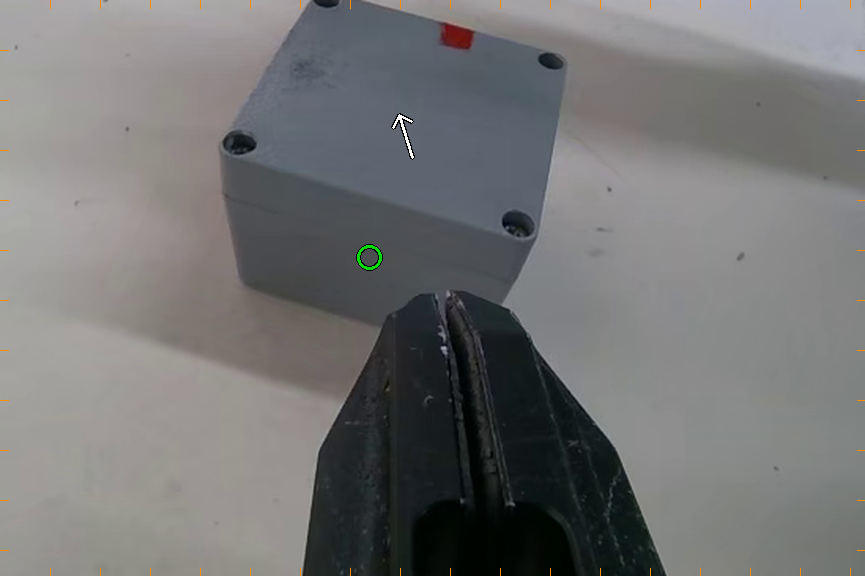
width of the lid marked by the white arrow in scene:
7.4 cm
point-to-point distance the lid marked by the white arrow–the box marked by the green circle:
3.7 cm
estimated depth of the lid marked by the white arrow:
15.7 cm
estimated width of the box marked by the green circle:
7.4 cm
